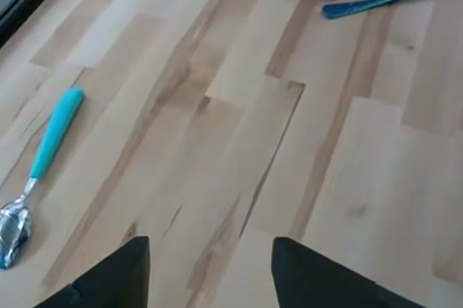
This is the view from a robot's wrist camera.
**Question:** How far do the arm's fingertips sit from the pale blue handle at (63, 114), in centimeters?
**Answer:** 29.9

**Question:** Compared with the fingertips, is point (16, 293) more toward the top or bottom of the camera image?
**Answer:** bottom

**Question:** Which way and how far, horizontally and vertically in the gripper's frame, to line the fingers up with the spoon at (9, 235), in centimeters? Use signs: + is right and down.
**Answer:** -15.4, 9.0

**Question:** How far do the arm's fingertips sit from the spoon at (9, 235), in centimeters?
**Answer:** 25.7

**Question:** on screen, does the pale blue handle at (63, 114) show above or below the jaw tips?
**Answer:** above

